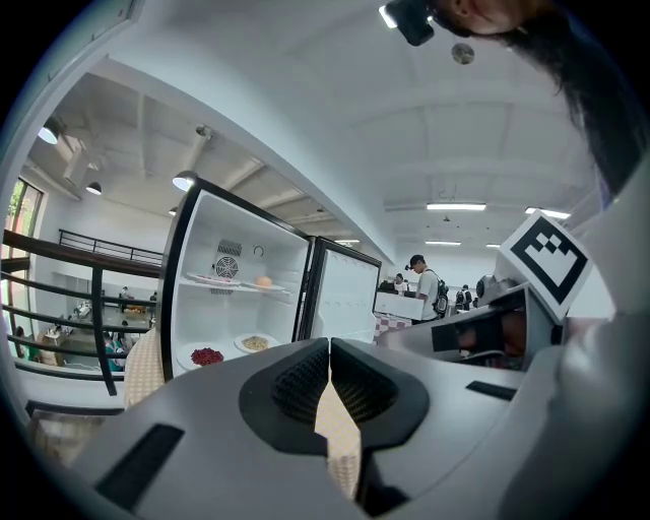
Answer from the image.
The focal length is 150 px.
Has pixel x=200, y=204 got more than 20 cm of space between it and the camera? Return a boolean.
true
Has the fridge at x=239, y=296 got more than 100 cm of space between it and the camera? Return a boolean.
false
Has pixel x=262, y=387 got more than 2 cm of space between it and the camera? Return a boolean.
true
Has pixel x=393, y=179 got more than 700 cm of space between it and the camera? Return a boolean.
false
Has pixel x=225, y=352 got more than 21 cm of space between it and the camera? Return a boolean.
true
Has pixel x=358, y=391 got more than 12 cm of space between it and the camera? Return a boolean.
false
